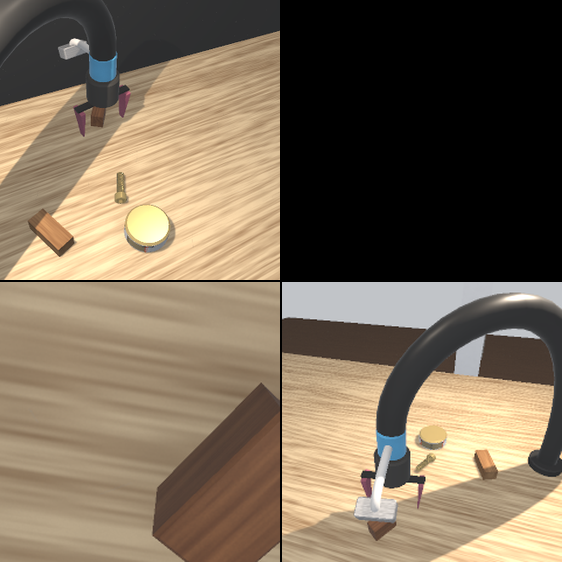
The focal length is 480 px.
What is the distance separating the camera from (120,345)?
0.512ft

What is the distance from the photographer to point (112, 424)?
0.537ft

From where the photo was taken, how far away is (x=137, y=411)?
0.530 ft

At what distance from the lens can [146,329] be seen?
0.505 feet

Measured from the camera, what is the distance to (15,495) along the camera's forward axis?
17.4 cm

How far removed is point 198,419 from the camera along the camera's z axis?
161 mm
